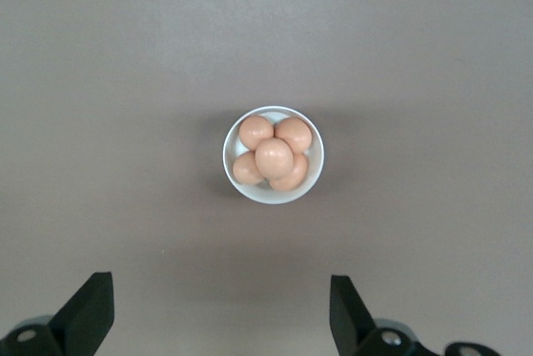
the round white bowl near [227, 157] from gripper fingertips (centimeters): 29.3
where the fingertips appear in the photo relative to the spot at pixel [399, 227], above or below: below
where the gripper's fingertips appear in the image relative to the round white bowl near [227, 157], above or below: below
